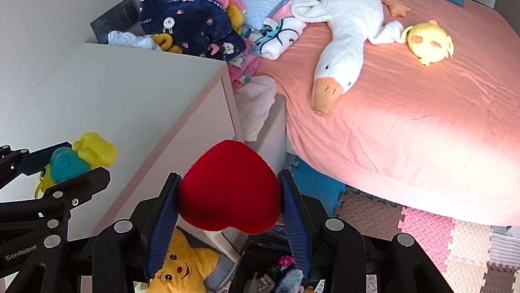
If a depth image from this camera shows near things brighter, would the soft red plush heart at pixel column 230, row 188 appear darker than the yellow plush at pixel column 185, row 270?
no

Which of the soft red plush heart or the yellow plush leaves more empty space between itself and the top of the image?
the yellow plush

If the soft red plush heart and the yellow plush were slid sideways until both sat on one line of sight from the camera, which would block the view of the other, the soft red plush heart or the yellow plush?
the soft red plush heart

